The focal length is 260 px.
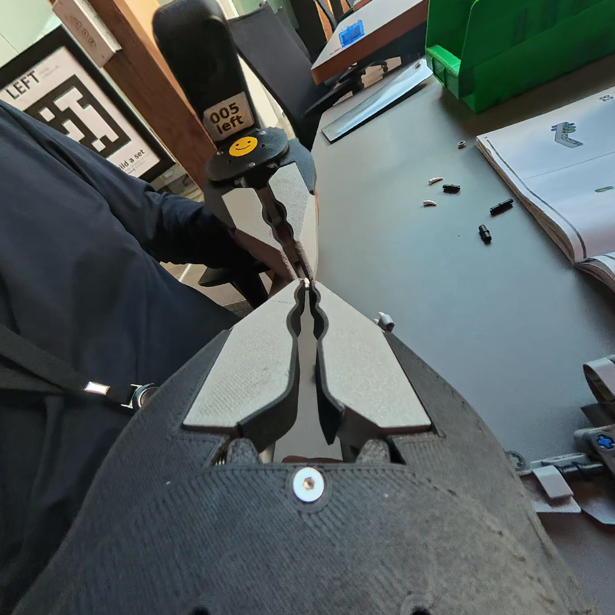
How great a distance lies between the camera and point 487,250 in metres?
0.196

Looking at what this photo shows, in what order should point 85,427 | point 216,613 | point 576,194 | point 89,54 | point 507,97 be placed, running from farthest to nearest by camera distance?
point 89,54
point 507,97
point 85,427
point 576,194
point 216,613

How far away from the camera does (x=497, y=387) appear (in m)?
0.140

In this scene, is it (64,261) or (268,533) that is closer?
(268,533)

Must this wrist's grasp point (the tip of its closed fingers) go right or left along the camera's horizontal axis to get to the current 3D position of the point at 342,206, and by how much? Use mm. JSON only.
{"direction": "right", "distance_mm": 46}

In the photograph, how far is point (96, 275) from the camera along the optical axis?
0.250 meters

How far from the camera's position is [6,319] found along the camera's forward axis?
196 mm

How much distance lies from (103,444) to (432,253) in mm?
313

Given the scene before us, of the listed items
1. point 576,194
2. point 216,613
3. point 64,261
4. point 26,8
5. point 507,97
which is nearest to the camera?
point 216,613

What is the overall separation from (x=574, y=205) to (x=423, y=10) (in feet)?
2.077

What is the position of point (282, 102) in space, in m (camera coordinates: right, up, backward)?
(-0.099, 0.828, -1.044)

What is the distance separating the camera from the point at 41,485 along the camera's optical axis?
18.4 centimetres

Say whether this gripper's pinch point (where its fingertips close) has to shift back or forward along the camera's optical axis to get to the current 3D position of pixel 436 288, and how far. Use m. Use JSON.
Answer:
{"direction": "forward", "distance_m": 0.043}

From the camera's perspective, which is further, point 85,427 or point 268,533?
point 85,427

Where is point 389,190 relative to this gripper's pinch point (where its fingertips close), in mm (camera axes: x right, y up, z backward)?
(97, 125, -154)

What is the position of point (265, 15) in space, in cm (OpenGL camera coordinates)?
(-17.8, 124.6, -110.0)

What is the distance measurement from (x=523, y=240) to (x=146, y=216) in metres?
0.457

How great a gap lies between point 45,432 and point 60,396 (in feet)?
0.085

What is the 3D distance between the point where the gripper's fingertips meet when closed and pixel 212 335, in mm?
209

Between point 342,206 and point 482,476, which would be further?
point 342,206

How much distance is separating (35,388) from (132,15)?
92.6cm

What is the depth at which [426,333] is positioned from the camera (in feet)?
0.582

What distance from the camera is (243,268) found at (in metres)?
0.431

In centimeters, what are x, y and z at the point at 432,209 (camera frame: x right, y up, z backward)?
(12.2, 9.6, -25.2)

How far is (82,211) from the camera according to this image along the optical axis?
267mm

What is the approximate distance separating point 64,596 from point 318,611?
0.123ft

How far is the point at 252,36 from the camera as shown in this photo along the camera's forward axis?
100.5cm
